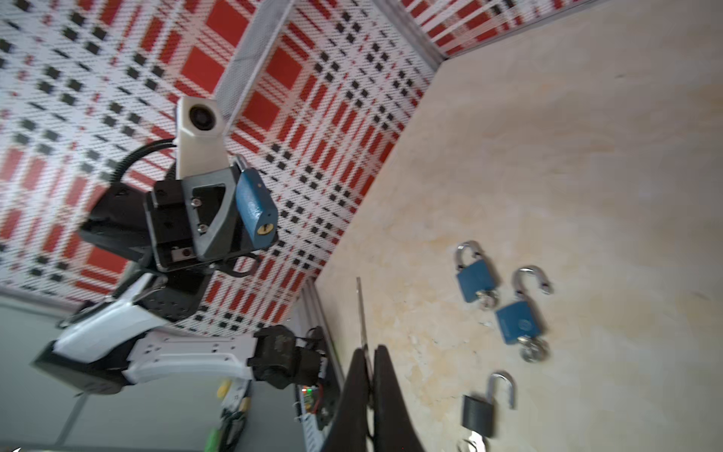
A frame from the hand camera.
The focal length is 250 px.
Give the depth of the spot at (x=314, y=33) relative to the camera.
Estimated at 63.9cm.
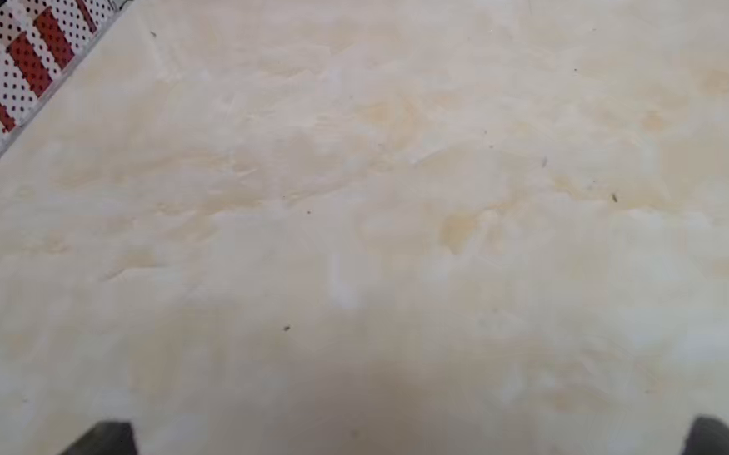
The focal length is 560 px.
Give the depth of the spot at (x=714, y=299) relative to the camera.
Estimated at 20.7cm.
